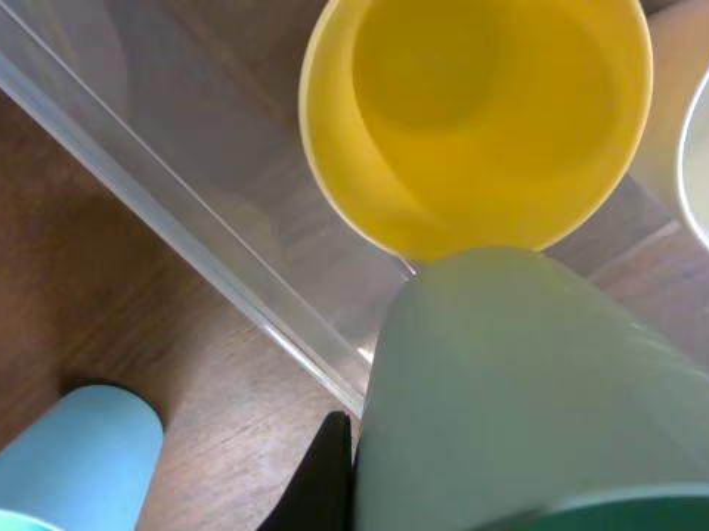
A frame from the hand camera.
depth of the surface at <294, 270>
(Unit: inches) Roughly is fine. 9 inches
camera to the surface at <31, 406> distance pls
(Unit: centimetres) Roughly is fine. 27 centimetres
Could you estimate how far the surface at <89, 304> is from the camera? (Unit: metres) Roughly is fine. 0.24 metres
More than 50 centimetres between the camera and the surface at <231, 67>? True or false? false
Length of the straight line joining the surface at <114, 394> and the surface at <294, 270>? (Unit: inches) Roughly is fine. 5 inches
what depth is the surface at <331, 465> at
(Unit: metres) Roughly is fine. 0.07 metres
